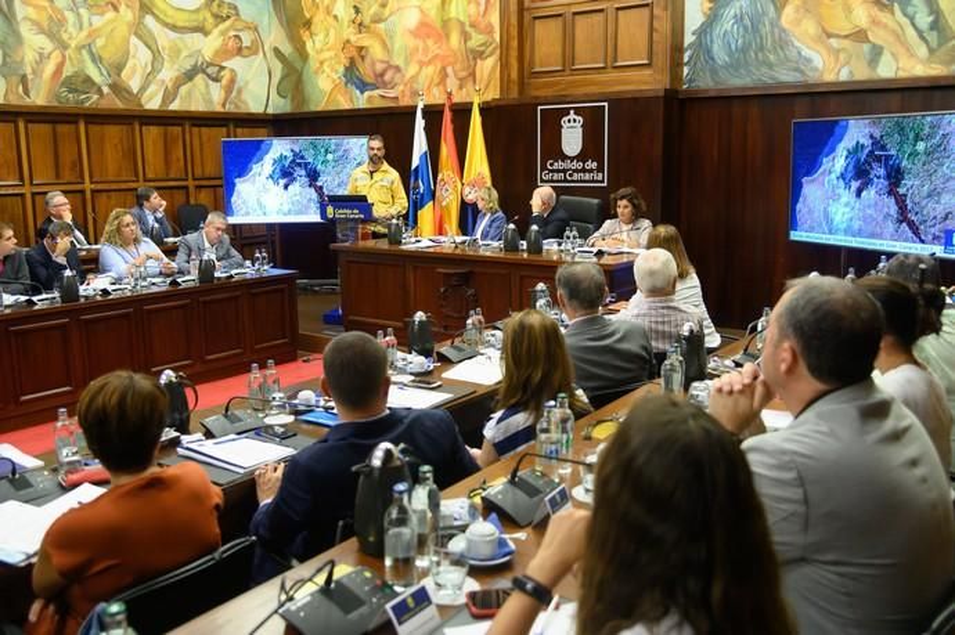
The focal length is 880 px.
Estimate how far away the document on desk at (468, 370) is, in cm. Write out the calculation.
Edges: (445, 371), (500, 381)
Actual size ≈ 26.3 cm
Apparent size = √((500 − 445)² + (381 − 371)²) = 56 px
Distance from the camera = focal length × actual size ÷ apparent size = 880 × 26.3 ÷ 56 = 413.3 cm
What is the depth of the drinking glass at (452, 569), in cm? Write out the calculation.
Edges: (448, 535), (448, 605)
Actual size ≈ 15.8 cm
Apparent size = 605 − 535 = 70 px
Distance from the camera = focal length × actual size ÷ apparent size = 880 × 15.8 ÷ 70 = 198.6 cm
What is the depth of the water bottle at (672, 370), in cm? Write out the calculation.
Edges: (676, 344), (676, 394)
Actual size ≈ 19.8 cm
Apparent size = 394 − 344 = 50 px
Distance from the camera = focal length × actual size ÷ apparent size = 880 × 19.8 ÷ 50 = 348.5 cm
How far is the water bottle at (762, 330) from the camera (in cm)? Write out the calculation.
Edges: (768, 307), (756, 351)
Actual size ≈ 21.8 cm
Apparent size = √((768 − 756)² + (351 − 307)²) = 46 px
Distance from the camera = focal length × actual size ÷ apparent size = 880 × 21.8 ÷ 46 = 417.0 cm
